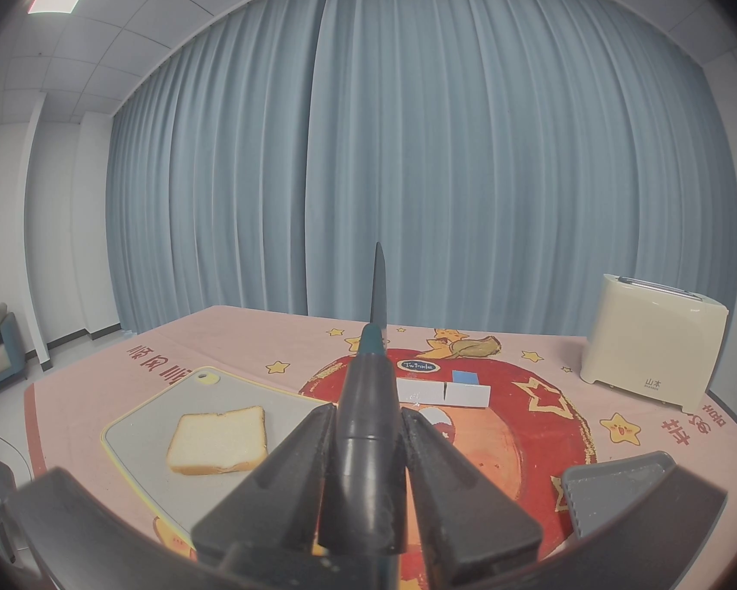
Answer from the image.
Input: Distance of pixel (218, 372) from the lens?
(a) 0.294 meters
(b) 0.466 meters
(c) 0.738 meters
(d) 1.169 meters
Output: (a)
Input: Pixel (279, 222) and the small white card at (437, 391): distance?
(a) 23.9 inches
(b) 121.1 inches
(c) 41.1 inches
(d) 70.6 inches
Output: (c)
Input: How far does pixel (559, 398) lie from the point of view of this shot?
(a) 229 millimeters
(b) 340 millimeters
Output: (a)
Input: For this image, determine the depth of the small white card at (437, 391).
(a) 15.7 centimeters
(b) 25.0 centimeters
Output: (b)
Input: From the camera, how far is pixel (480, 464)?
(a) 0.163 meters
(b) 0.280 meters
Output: (a)
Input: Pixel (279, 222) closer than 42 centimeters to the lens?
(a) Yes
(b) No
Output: (b)
